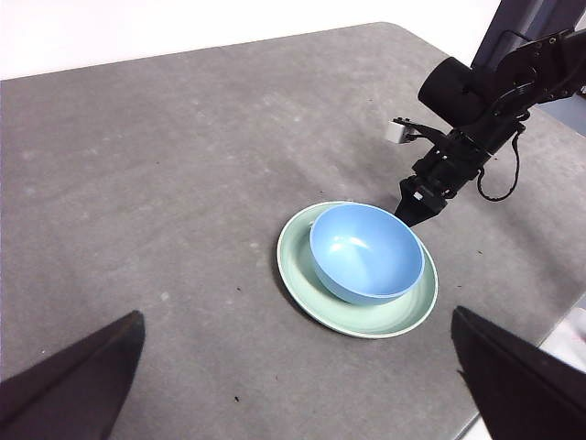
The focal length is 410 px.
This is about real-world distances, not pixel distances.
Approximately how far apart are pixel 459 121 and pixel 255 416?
0.386 metres

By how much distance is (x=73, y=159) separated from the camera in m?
0.568

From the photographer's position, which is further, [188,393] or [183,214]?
[183,214]

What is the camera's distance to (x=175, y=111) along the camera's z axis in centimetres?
68.7

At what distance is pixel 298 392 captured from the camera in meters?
0.408

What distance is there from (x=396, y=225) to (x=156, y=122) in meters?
0.406

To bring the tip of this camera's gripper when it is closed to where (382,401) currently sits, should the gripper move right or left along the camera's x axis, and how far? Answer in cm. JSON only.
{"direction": "right", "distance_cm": 8.2}

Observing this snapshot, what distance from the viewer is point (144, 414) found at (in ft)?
1.215

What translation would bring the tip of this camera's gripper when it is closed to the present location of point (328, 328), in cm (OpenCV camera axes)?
(3.1, 9.1, 34.1)

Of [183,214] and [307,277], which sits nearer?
[307,277]

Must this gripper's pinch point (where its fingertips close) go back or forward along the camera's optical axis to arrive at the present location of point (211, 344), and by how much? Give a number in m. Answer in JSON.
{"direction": "forward", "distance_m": 0.302}

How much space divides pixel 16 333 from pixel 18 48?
479mm

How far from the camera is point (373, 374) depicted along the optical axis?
0.437 m

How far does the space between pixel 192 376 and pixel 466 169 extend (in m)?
0.381

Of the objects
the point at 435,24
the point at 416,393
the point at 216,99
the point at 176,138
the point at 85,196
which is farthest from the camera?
the point at 435,24

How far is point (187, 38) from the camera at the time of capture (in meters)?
0.819

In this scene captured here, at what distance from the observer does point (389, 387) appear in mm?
431

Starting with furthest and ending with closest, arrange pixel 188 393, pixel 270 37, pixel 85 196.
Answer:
pixel 270 37
pixel 85 196
pixel 188 393

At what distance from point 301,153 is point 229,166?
12.4 cm

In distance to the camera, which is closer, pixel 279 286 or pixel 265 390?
pixel 265 390

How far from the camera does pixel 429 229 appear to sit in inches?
23.81

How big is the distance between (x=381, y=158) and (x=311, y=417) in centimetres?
44.3

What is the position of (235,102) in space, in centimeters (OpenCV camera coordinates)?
(-11.4, -20.9, 73.6)

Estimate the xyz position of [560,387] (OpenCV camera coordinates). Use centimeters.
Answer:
(4.9, 3.1, 7.8)

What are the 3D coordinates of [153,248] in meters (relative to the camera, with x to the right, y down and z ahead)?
(-0.173, 0.033, 0.492)

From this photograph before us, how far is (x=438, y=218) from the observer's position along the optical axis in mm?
624

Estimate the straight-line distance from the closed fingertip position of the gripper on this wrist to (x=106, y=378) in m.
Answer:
0.053
